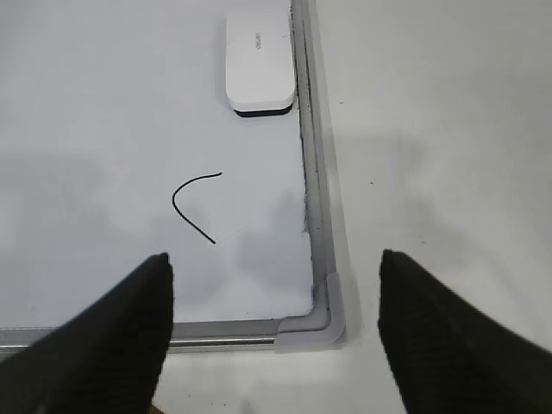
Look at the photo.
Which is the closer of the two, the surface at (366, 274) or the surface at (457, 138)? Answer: The surface at (366, 274).
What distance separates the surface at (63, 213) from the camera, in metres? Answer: 0.343 m.
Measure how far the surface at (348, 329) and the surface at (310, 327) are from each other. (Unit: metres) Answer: 0.032 m.
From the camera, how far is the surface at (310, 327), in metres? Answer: 0.278 m.
